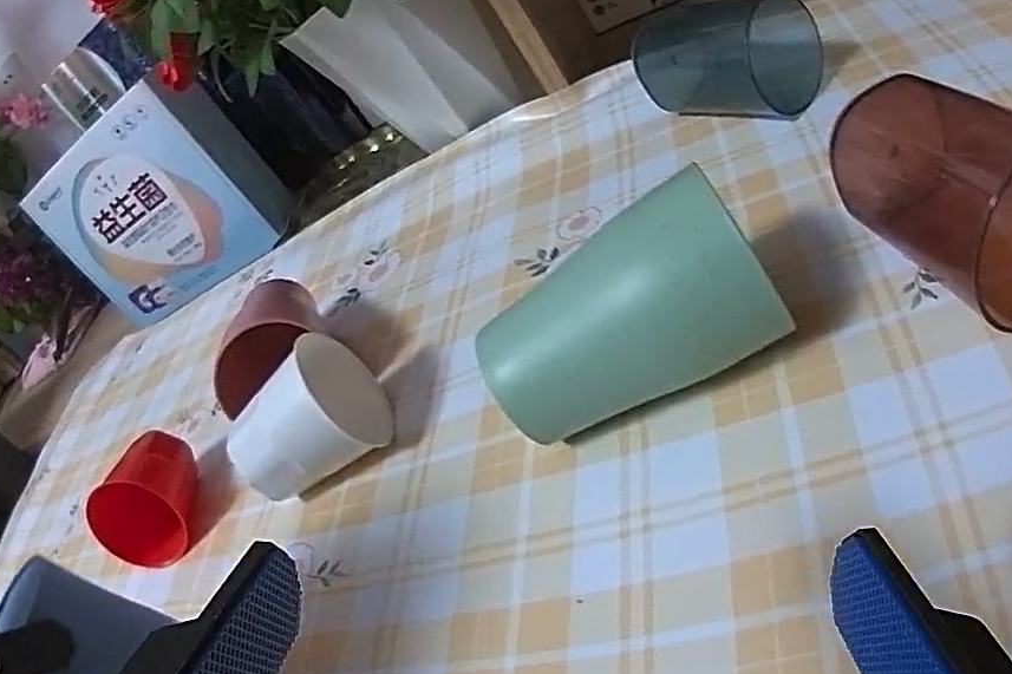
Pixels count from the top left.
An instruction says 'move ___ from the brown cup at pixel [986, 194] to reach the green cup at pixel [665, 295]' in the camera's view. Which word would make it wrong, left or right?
right
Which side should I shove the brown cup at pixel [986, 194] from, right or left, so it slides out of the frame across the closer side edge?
left
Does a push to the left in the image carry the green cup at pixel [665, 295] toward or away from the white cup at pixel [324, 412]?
toward
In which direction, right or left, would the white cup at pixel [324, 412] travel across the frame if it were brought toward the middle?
right
